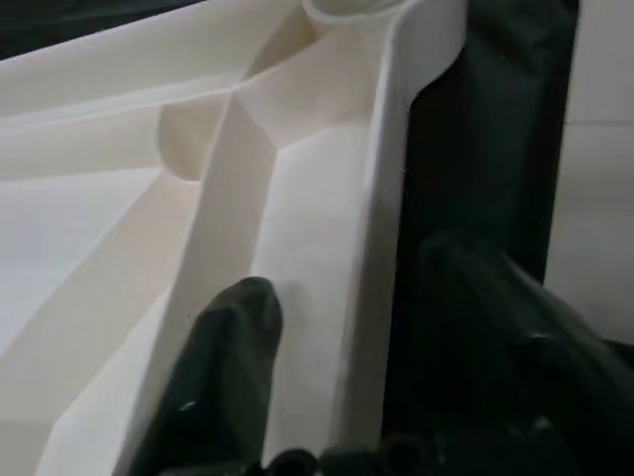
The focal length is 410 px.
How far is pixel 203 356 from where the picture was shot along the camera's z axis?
6.8 centimetres

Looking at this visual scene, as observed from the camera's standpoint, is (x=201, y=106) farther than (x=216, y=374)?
Yes

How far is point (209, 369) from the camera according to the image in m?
0.066

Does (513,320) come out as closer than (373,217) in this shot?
Yes

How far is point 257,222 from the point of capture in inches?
5.81

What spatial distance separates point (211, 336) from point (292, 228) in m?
0.072

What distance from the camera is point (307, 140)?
0.515ft

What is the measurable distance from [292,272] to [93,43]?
15.2cm

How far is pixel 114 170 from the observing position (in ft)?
0.616

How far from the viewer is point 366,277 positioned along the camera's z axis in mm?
93

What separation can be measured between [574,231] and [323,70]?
0.098 m

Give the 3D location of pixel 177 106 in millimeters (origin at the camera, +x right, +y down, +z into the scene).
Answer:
(-54, -49, 153)

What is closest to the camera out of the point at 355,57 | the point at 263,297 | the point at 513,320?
the point at 513,320

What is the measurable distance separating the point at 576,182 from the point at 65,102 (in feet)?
0.755

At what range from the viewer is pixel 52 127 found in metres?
0.186

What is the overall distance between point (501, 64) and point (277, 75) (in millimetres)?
84

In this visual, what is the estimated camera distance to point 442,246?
87mm

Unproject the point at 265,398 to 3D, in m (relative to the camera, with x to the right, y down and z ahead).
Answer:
(-0.011, 0.031, 0.079)

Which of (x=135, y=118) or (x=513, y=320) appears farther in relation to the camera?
(x=135, y=118)

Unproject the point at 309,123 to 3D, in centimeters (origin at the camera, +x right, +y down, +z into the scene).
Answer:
(-0.4, -4.3, 15.5)

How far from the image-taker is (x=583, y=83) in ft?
0.484

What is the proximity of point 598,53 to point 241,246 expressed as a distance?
5.93 inches

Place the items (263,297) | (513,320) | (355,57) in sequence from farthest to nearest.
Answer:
(355,57), (263,297), (513,320)
